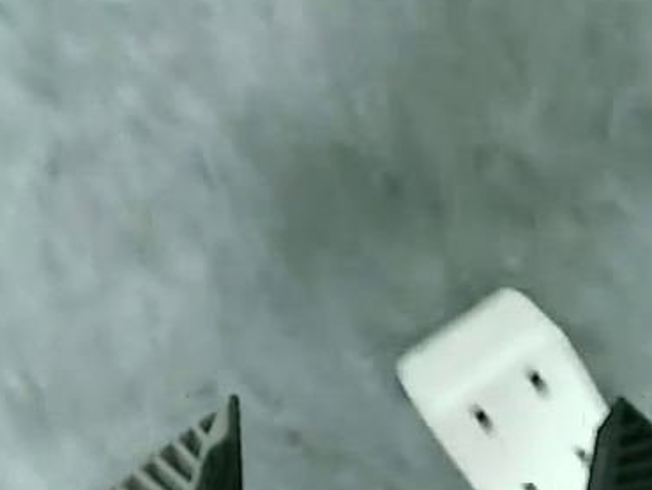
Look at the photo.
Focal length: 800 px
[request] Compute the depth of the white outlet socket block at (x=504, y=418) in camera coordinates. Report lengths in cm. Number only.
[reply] 16.4
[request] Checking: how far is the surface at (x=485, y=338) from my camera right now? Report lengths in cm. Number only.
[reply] 16.4
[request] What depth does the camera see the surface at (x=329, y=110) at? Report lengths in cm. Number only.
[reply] 15.4
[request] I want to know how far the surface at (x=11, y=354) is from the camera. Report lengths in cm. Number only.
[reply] 17.0
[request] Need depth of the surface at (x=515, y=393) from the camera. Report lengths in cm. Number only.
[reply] 16.2
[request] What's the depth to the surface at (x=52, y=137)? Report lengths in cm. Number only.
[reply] 15.4
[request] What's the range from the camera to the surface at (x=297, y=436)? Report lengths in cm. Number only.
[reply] 17.7
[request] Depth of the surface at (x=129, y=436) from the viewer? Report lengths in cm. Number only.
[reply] 17.7
